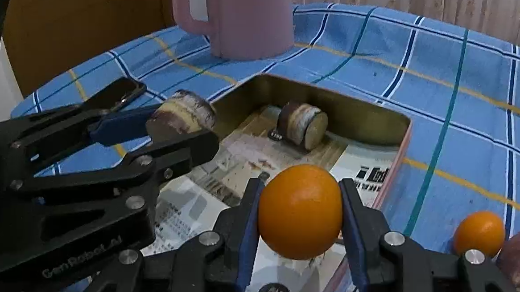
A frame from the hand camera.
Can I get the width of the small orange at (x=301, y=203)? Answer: about 3.2 cm
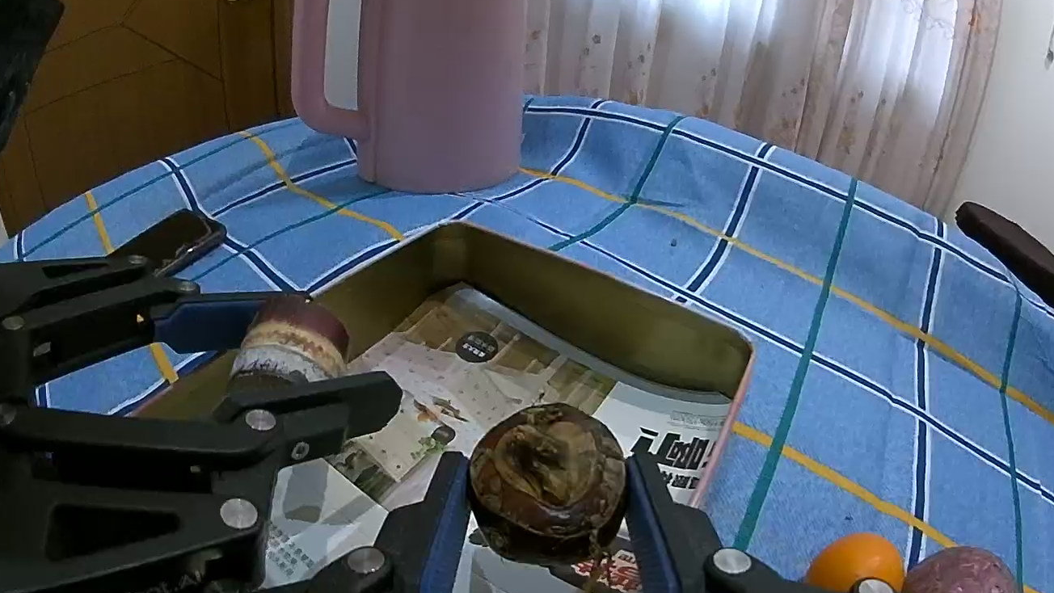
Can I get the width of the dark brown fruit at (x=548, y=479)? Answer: about 3.5 cm
